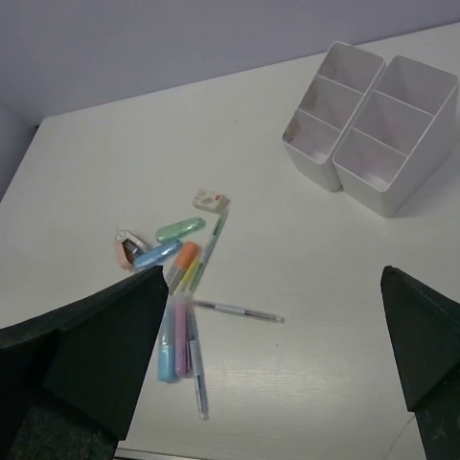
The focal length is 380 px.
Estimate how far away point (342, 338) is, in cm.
46.5
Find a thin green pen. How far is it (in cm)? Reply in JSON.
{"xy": [218, 229], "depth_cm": 60.5}
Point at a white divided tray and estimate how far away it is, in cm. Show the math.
Location: (350, 71)
Edges: (306, 174), (353, 47)
Apparent size = sqrt((353 - 306)^2 + (174 - 47)^2) = 135 px
Physical size: about 18.6 cm
Distance = focal length * physical size / apparent size = 380 * 18.6 / 135 = 52.4 cm
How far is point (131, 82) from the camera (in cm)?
84.5
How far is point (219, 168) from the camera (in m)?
0.669
